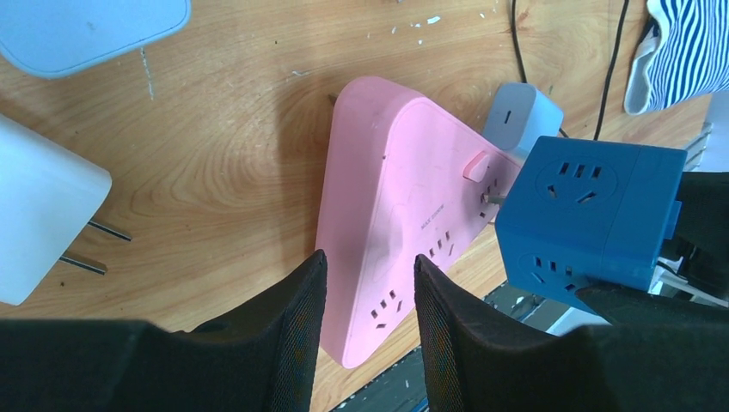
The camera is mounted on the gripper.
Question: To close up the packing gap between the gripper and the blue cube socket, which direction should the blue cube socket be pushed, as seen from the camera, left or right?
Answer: left

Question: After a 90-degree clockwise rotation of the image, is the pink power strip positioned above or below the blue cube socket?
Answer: above

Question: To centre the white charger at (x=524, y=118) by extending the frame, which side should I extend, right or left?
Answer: right

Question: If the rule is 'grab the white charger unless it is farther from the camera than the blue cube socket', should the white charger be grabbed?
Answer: no

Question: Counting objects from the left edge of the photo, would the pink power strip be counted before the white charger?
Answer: yes

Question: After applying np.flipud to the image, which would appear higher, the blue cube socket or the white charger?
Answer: the blue cube socket

